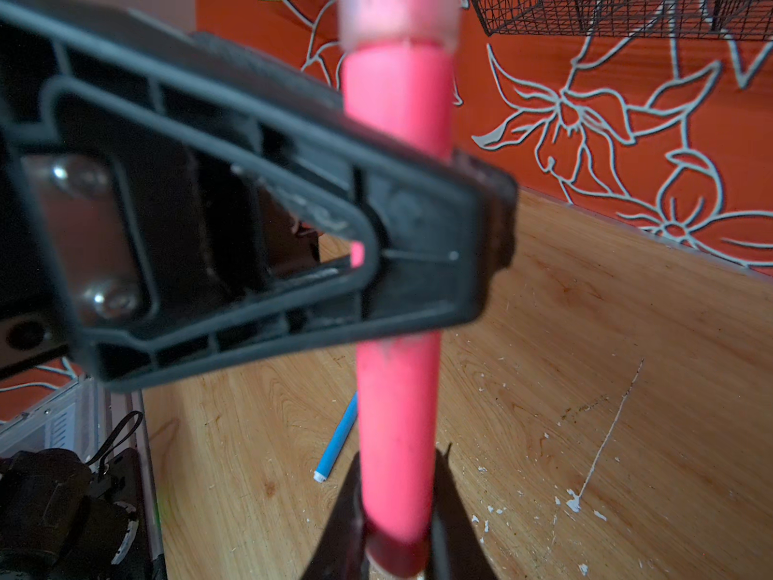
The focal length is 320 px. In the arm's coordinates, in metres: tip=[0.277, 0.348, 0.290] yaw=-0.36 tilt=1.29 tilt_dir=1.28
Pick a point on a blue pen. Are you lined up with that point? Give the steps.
Blue pen: at (338, 440)
Where the gripper would land if lowered vertically: below the picture
Gap right in the picture ≈ -0.126 m
Gap up in the picture ≈ 0.121 m
Picture right, in the arm's axes = (cos(yaw), sin(yaw)) = (cos(-0.36), sin(-0.36)) = (0.936, -0.352)
Picture up, in the arm's axes = (-sin(yaw), cos(yaw)) = (0.352, 0.936)
Move = gap right × picture right + gap up × picture up = -0.126 × (0.936, -0.352) + 0.121 × (0.352, 0.936) = (-0.075, 0.158) m
New position = tip + move = (0.277, 0.348) + (-0.075, 0.158) = (0.202, 0.506) m
Distance to move = √((-0.075)² + 0.158²) = 0.175 m
Lined up (within 0.02 m)? 0.175 ≥ 0.02, so no
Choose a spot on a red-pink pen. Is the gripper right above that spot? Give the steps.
Red-pink pen: at (396, 35)
Where the gripper would land if lowered vertically: below the picture
Gap right in the picture ≈ 0.022 m
Gap up in the picture ≈ 0.017 m
Picture right, in the arm's axes = (cos(yaw), sin(yaw)) = (cos(-0.36), sin(-0.36)) = (0.936, -0.352)
Picture up, in the arm's axes = (-sin(yaw), cos(yaw)) = (0.352, 0.936)
Move = gap right × picture right + gap up × picture up = 0.022 × (0.936, -0.352) + 0.017 × (0.352, 0.936) = (0.027, 0.008) m
New position = tip + move = (0.277, 0.348) + (0.027, 0.008) = (0.304, 0.356) m
Distance to move = √(0.027² + 0.008²) = 0.028 m
Lined up (within 0.02 m)? 0.028 ≥ 0.02, so no
